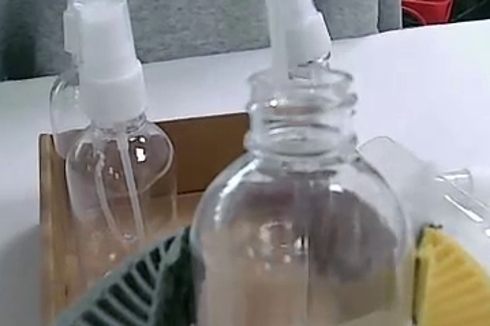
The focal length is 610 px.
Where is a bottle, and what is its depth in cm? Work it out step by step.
Position in the image: (302, 251)
Edges: (193, 255), (412, 255)
Span in the image = 412 − 193 = 219 px
Actual span ≈ 4.1 cm
Distance = focal length × actual span ÷ span in the image = 610 × 4.1 ÷ 219 = 11.4 cm
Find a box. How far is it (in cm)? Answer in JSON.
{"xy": [208, 143], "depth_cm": 38.7}
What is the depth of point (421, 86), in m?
0.527
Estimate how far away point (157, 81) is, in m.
0.541
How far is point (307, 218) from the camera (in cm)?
10.9
